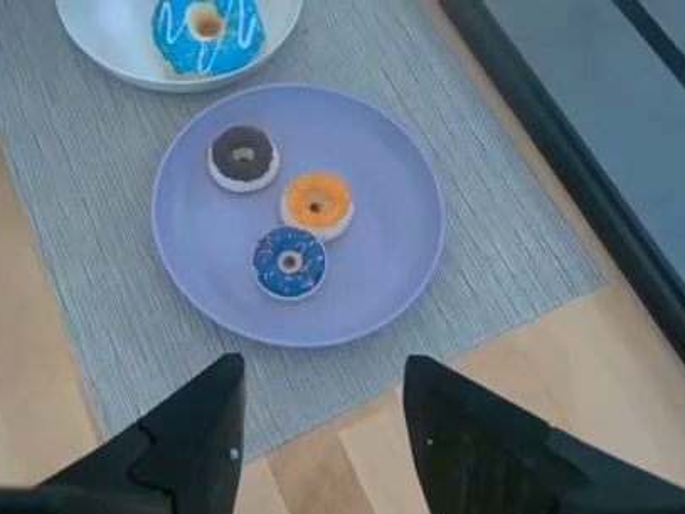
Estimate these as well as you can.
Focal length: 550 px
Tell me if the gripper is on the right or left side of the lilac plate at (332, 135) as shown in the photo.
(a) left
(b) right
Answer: a
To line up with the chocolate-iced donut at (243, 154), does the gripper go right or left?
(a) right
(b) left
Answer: b
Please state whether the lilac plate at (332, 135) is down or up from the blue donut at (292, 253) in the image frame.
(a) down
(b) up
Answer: b
